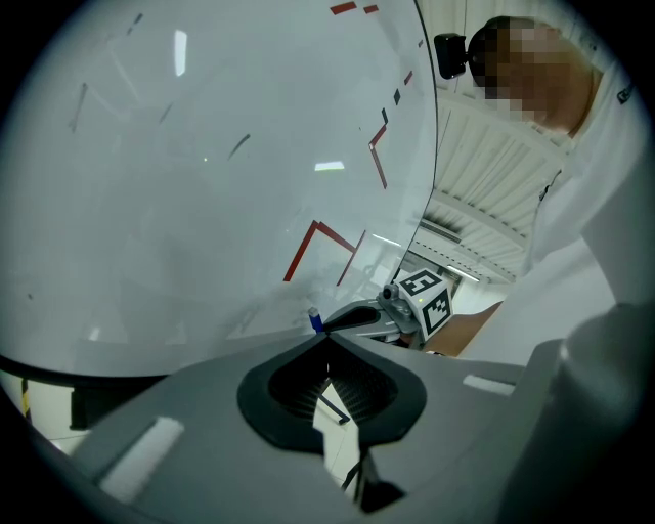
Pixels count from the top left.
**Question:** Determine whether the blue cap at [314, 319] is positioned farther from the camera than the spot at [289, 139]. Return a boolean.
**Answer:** True

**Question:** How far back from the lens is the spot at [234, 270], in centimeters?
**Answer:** 12.6 cm.

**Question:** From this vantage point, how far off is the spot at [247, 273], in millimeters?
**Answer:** 138 mm.

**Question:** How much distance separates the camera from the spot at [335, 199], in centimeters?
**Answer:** Around 18.8 cm.

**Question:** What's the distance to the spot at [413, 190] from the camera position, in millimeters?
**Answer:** I'd estimate 458 mm.

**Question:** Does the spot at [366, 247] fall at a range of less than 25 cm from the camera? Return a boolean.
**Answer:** False

